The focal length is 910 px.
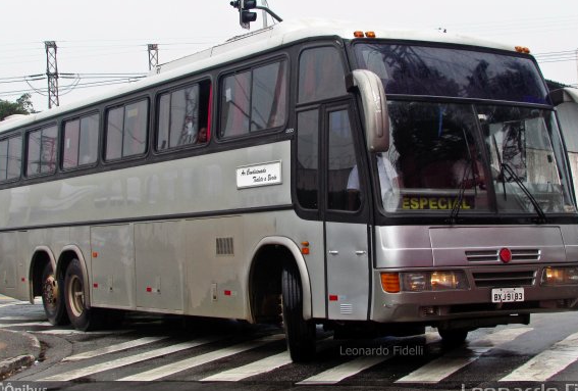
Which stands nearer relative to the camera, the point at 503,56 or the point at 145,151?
the point at 503,56

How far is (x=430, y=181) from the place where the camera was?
895 centimetres

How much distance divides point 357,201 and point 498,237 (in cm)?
145

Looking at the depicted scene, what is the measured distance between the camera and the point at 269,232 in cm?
1031

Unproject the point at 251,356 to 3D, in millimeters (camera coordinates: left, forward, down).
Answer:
(454, 10989, 1938)

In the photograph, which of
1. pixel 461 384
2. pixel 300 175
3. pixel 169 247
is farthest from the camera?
pixel 169 247

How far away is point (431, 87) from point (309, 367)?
3.25m

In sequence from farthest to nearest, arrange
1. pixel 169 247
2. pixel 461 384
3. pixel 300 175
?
pixel 169 247 → pixel 300 175 → pixel 461 384

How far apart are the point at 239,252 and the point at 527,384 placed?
4.03 meters

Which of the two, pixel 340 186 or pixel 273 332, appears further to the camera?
pixel 273 332

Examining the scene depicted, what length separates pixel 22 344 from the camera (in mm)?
13141

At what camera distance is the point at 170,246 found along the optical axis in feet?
40.7

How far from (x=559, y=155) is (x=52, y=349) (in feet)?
24.8

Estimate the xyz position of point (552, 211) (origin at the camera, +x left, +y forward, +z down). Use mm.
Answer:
(-2741, 9463, 170)

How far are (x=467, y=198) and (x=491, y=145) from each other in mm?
692

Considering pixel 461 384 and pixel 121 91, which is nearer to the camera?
pixel 461 384

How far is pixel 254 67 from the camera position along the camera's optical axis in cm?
1087

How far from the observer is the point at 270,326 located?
47.4 ft

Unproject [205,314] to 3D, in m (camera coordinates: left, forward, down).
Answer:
(1.06, 11.62, 1.52)

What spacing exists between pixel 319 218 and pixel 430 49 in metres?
2.15

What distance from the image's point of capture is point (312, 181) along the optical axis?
9684 mm

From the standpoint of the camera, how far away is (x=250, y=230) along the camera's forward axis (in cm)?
1068

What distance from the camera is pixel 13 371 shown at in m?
11.2
